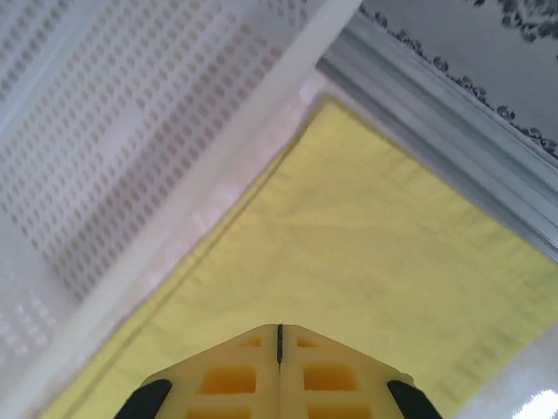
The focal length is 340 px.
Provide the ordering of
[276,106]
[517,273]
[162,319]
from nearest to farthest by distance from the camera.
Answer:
[276,106] < [517,273] < [162,319]

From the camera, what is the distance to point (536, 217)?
210 mm

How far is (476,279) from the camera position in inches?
8.48

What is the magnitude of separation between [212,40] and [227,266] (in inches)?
6.80

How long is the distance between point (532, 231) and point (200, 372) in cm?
23.0

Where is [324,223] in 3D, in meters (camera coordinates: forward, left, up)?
(0.239, -0.032, -0.007)

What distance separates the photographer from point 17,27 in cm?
27.0

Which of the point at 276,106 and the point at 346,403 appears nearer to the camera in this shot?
the point at 346,403

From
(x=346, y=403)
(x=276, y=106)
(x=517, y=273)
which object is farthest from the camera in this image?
(x=517, y=273)

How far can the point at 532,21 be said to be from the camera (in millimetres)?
171

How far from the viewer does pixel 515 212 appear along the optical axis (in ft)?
0.698

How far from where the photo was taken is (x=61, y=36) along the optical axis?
0.290 meters

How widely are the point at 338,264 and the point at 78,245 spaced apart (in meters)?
0.212

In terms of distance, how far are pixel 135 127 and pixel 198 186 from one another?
158 mm

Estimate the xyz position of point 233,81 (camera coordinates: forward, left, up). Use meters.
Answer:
(0.255, 0.034, 0.098)

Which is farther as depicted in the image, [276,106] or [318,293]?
[318,293]

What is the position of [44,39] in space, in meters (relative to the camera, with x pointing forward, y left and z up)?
(0.286, 0.198, 0.146)

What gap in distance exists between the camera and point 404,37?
0.240 m

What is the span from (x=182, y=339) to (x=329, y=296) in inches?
4.60

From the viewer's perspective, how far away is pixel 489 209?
0.716 feet

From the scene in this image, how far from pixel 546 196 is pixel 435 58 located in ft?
0.377

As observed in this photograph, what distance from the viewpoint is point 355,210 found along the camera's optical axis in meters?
0.234

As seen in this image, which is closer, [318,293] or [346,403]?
[346,403]
